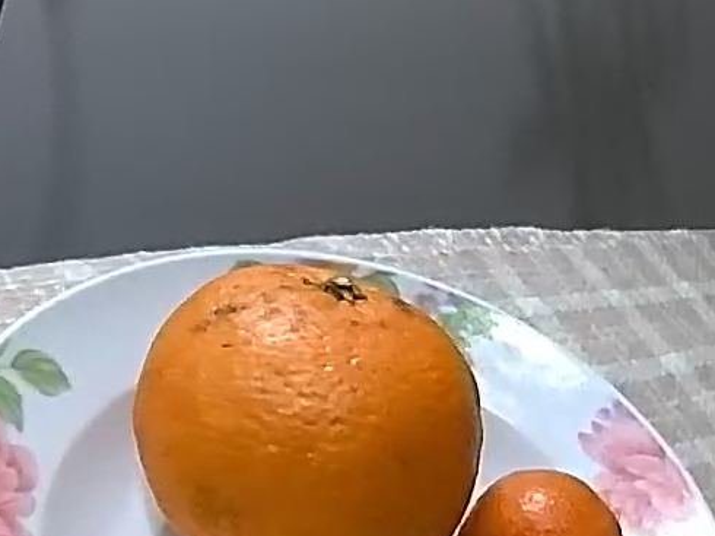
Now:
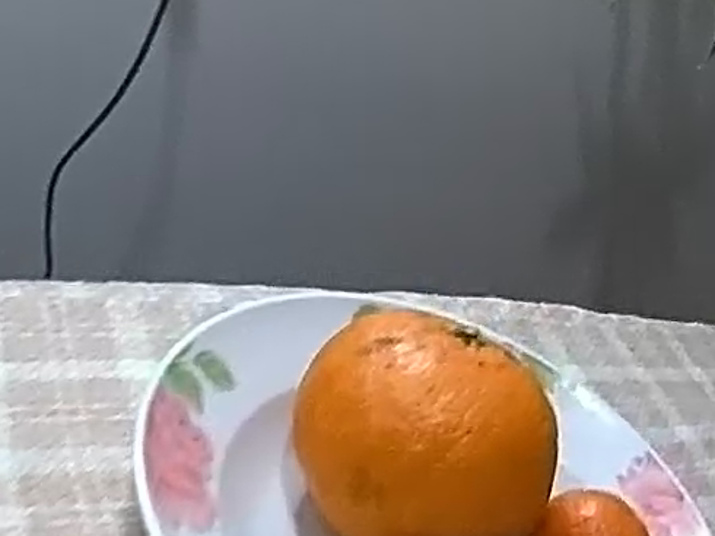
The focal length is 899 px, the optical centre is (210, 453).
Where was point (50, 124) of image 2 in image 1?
out of view
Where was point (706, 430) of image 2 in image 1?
[700, 355]
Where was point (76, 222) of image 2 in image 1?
out of view
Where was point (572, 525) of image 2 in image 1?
[512, 524]
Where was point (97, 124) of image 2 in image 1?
out of view
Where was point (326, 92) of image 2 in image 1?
[230, 26]
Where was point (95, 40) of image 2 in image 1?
out of view
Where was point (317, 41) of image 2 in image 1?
out of view
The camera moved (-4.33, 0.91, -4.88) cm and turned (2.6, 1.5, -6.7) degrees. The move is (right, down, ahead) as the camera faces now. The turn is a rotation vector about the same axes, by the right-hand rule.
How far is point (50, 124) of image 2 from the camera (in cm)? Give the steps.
Same point in image 1: out of view, so can't triangulate
Depth ≈ 45.1 cm
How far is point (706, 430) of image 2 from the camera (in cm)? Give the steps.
Same point in image 1: (700, 355)
Lens distortion: too large to triangulate
Depth ≈ 36.5 cm
